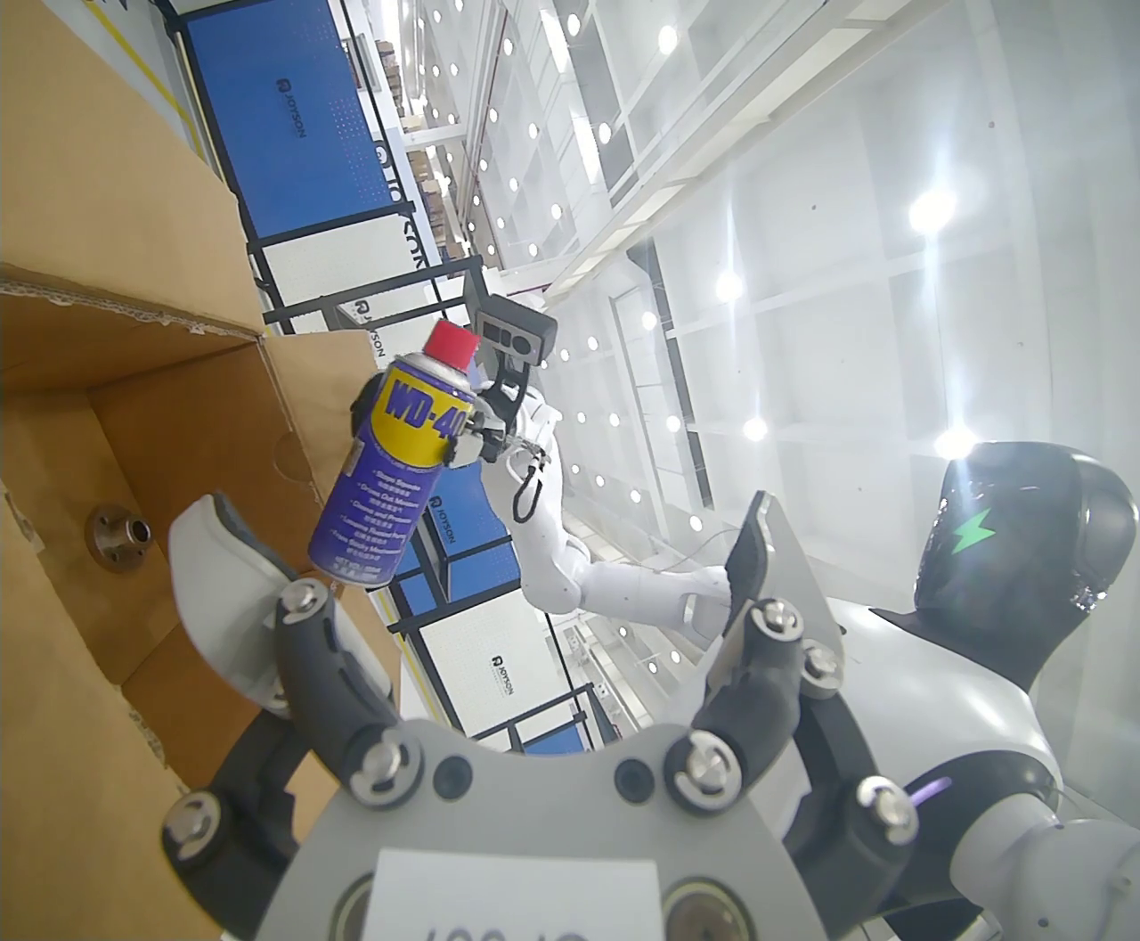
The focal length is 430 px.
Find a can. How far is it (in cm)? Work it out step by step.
Location: (425, 400)
Opposite edges: (340, 580), (457, 327)
Span in the image = sqrt((457 - 340)^2 + (580 - 327)^2) = 279 px
Real span: about 18.8 cm
Distance = focal length * real span / span in the image = 430 * 18.8 / 279 = 29.0 cm
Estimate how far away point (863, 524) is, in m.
4.261
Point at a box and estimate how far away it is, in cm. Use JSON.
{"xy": [148, 390], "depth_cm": 35.1}
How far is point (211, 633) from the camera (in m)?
0.082
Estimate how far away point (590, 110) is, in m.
5.302
